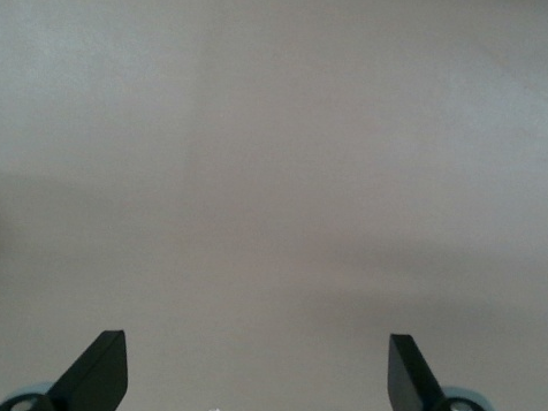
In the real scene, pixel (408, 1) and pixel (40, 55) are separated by 0.414 meters, point to point.
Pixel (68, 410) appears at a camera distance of 0.119 meters.
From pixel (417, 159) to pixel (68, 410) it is 0.471 meters.
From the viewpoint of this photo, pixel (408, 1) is 0.491 meters away.
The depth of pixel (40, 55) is 0.486 meters.
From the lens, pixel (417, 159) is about 0.520 meters away.
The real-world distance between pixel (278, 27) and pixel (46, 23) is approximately 0.252 meters.
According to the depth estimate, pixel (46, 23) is 0.480 meters from the camera.
